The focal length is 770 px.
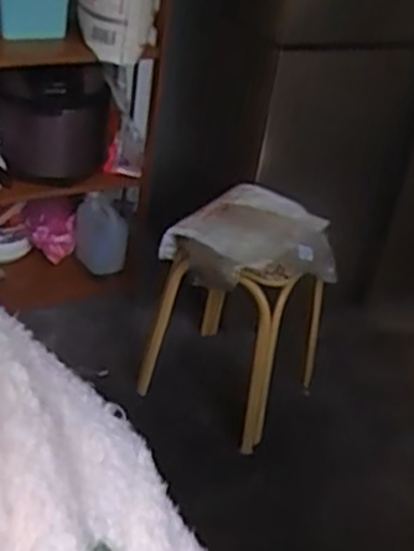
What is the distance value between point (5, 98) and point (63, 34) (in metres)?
0.207

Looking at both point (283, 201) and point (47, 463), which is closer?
point (47, 463)

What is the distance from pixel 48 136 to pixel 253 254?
23.84 inches

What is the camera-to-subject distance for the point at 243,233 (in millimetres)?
1600

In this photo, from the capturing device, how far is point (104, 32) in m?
1.709

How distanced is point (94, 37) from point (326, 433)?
112.0 cm

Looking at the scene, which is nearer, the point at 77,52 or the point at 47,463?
the point at 47,463

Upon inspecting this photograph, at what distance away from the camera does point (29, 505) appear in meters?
0.177

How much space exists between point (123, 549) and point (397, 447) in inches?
70.49

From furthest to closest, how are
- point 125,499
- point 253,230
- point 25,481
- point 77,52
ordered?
point 77,52, point 253,230, point 125,499, point 25,481

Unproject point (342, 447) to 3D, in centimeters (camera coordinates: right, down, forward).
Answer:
(34.1, 43.4, 195.0)

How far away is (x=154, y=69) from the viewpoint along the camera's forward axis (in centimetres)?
188.0

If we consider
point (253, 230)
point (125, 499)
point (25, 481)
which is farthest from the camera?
point (253, 230)

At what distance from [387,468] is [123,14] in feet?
4.041

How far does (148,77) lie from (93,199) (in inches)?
15.38

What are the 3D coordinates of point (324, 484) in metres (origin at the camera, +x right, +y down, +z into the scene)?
(0.297, 0.532, 1.965)

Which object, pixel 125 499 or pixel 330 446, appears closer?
pixel 125 499

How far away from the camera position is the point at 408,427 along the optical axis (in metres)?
1.964

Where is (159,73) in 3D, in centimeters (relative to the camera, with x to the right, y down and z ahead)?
(-11.7, -49.4, 189.0)

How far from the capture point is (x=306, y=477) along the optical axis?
1.989 m

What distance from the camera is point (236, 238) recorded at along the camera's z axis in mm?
1603

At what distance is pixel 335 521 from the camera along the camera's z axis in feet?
6.409

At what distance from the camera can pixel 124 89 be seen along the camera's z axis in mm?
1944
